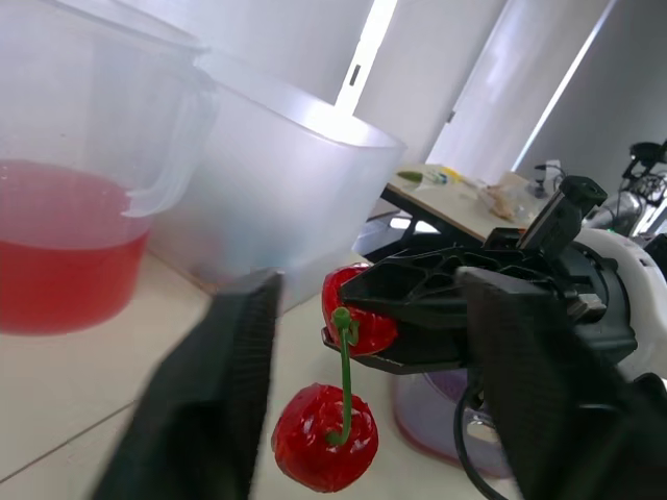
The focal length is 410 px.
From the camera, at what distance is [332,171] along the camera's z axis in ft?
1.316

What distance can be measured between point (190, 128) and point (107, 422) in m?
0.225

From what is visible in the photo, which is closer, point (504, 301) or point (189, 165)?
point (504, 301)

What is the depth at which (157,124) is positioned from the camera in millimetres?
309

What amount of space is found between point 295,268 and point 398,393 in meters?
0.169

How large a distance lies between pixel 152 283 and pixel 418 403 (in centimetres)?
30.9

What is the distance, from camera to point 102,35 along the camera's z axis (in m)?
0.253

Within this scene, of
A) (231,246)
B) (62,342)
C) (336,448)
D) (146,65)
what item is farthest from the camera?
(231,246)

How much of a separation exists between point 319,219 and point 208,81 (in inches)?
7.10

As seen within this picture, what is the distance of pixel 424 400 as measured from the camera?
0.369 metres

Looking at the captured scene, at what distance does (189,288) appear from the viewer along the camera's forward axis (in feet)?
1.550

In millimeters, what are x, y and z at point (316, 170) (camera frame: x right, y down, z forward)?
(-17, -77, 392)

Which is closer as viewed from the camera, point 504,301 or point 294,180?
point 504,301

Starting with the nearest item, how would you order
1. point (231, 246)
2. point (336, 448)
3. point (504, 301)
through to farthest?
point (504, 301), point (336, 448), point (231, 246)

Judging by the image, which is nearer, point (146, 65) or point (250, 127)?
point (146, 65)

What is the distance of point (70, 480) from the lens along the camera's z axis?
258 millimetres

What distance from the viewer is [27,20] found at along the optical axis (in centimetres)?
23.5

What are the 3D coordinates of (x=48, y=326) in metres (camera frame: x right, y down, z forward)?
(-0.242, 0.064, 0.344)

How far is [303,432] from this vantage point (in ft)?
0.362

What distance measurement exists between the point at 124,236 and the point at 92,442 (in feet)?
0.528

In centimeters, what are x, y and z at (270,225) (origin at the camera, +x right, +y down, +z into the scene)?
(-6.4, -2.5, 41.5)

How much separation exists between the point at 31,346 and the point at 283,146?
272mm

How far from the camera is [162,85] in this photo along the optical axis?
0.971 ft
